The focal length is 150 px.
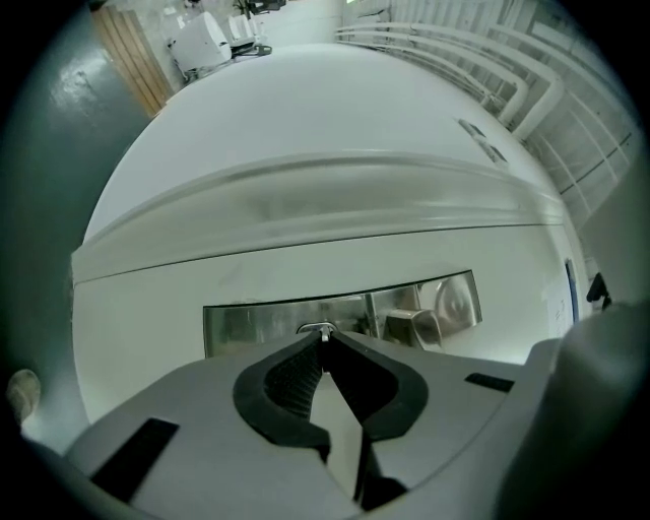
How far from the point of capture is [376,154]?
16.4 centimetres

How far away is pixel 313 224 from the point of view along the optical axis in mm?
162

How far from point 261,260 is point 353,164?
0.152m

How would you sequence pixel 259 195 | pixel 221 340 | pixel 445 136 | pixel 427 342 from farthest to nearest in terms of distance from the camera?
1. pixel 445 136
2. pixel 259 195
3. pixel 221 340
4. pixel 427 342

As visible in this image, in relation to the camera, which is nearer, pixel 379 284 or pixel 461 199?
pixel 379 284

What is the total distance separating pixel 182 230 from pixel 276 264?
144mm

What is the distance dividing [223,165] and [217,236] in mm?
117

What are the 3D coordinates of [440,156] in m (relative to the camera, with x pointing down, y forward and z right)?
(-0.149, 0.168, 0.170)

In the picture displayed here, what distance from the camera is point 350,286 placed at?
14.6 centimetres

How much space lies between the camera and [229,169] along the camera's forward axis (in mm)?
168

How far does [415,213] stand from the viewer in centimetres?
16.6

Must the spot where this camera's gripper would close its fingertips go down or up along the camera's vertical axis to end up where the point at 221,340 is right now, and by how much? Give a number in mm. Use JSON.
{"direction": "down", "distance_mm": 31}

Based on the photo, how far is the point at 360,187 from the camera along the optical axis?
162 millimetres

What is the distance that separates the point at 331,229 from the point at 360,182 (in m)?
0.064

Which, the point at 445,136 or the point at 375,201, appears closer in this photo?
the point at 375,201

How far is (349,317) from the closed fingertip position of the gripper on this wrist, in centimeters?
2.8

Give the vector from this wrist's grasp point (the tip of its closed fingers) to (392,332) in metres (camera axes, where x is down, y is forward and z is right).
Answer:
(0.014, 0.014, 0.053)

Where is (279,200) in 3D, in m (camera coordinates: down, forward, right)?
(-0.064, 0.161, -0.050)

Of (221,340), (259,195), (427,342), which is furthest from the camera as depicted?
(259,195)

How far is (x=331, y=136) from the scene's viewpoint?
0.201 m

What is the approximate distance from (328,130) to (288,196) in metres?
0.153

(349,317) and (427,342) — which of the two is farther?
(349,317)

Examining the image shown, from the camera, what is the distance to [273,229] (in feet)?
0.529

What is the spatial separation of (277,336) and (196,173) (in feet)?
0.880

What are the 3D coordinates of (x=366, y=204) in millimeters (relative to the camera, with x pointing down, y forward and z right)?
(-60, 163, 47)

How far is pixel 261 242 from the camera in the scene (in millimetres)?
161

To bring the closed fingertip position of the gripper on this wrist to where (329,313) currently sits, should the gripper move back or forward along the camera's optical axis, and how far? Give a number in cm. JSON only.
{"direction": "forward", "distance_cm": 2.6}
